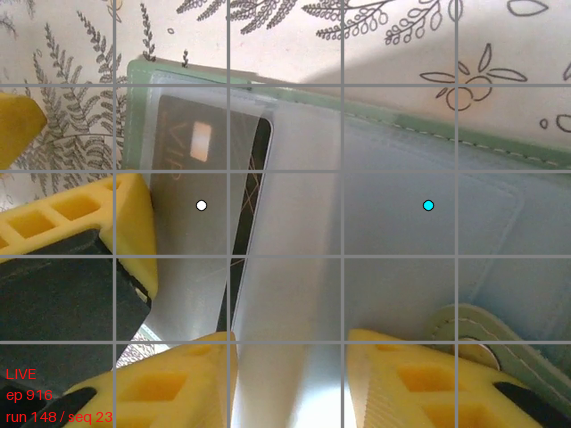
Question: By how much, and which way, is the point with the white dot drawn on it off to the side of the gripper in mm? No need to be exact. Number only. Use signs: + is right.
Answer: -31

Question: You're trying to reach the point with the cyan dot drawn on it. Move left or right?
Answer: right

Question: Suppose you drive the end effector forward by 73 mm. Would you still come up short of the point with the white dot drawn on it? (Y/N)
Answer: N

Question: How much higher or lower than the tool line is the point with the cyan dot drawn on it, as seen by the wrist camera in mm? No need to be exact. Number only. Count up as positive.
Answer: +40

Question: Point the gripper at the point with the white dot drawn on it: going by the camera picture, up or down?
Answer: up

